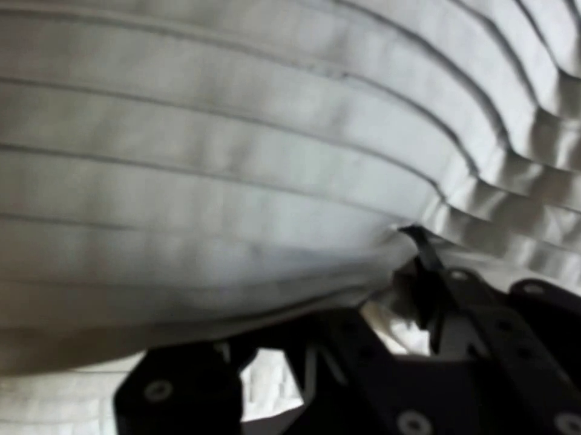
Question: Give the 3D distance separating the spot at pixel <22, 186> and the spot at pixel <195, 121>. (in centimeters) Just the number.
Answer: 4.1

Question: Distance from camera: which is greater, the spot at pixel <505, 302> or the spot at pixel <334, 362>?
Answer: spot at pixel <505, 302>

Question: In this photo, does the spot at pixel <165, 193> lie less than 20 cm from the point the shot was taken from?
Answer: Yes

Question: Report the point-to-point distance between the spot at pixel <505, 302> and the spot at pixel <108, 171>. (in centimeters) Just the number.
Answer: 10.7

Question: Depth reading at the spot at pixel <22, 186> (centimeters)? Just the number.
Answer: 10.0

